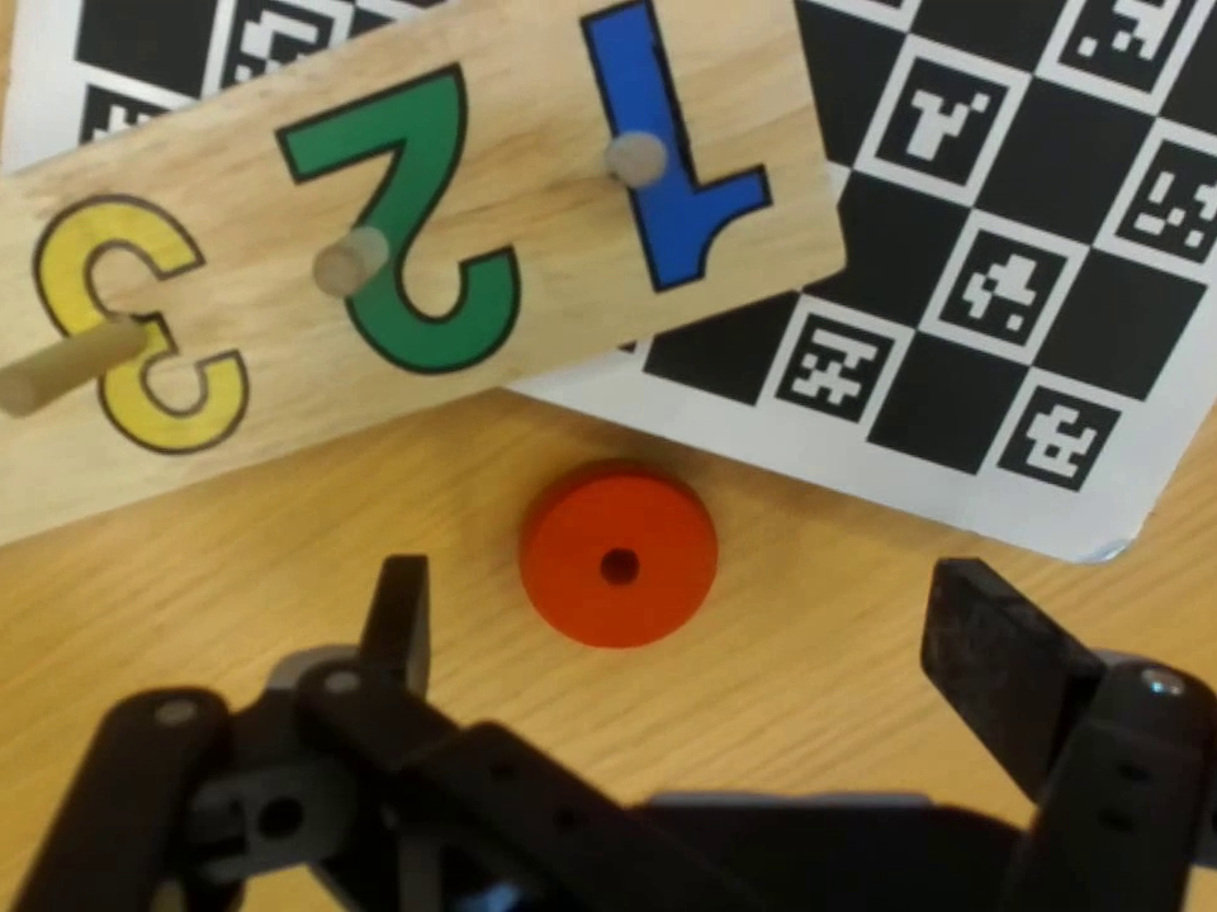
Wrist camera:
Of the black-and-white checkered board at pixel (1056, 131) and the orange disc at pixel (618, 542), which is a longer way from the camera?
The orange disc
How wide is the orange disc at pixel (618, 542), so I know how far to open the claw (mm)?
36 millimetres
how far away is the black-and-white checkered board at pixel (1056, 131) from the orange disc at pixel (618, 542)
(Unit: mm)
95 millimetres
